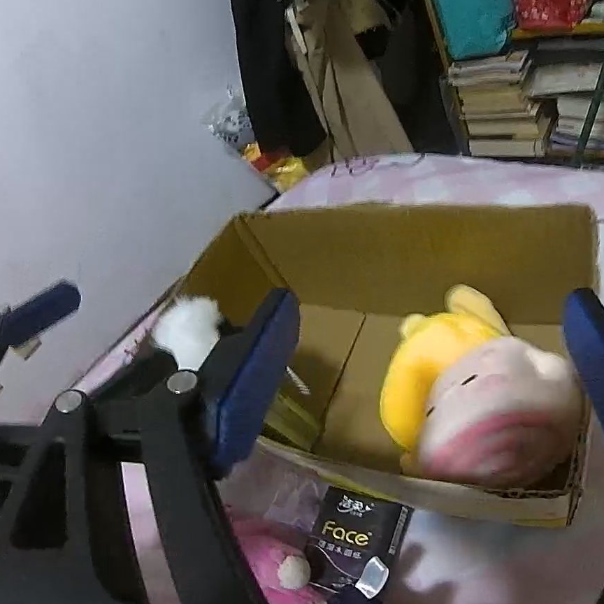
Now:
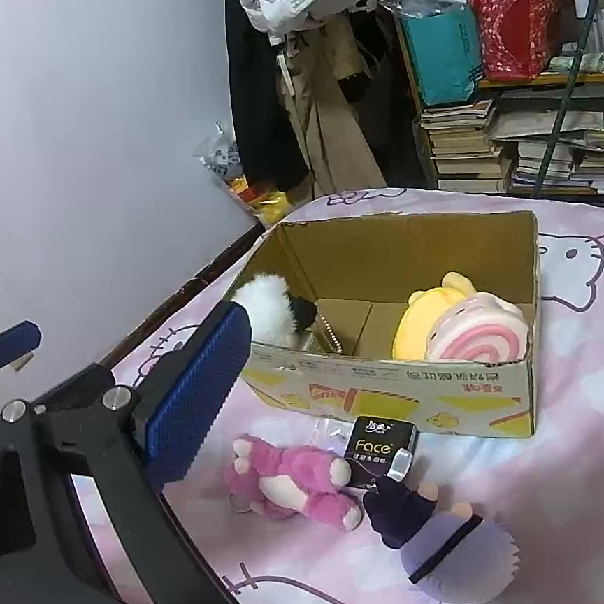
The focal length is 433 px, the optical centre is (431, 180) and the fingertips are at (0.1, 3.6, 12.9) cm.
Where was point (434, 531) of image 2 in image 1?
out of view
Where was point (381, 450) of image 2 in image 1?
[355, 540]
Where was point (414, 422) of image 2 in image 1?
[404, 501]
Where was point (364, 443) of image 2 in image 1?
[334, 527]
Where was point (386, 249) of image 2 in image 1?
[378, 247]
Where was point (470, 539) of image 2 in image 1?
out of view
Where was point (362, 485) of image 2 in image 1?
[327, 583]
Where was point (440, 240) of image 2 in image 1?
[451, 239]
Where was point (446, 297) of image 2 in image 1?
[456, 329]
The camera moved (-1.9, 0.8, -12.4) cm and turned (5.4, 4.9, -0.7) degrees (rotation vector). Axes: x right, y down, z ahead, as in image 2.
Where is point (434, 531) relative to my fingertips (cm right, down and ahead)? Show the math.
In image 1: out of view, so can't triangulate
Estimated depth ≈ 19.1 cm
Right of the camera ≈ 0.2 cm
Down from the camera ≈ 20.5 cm
From the fingertips = (right, down, depth) − fingertips = (0.2, 20.5, 19.1) − (0.1, 3.6, 12.9) = (0.1, 16.9, 6.2) cm
Between the fingers? no
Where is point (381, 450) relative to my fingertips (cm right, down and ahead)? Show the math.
In image 1: (355, 540)
Lens distortion: too large to triangulate
Estimated depth ≈ 26.6 cm
Right of the camera ≈ -3.6 cm
Down from the camera ≈ 19.4 cm
From the fingertips = (right, down, depth) − fingertips = (-3.6, 19.4, 26.6) − (0.1, 3.6, 12.9) = (-3.7, 15.8, 13.7) cm
Between the fingers? no
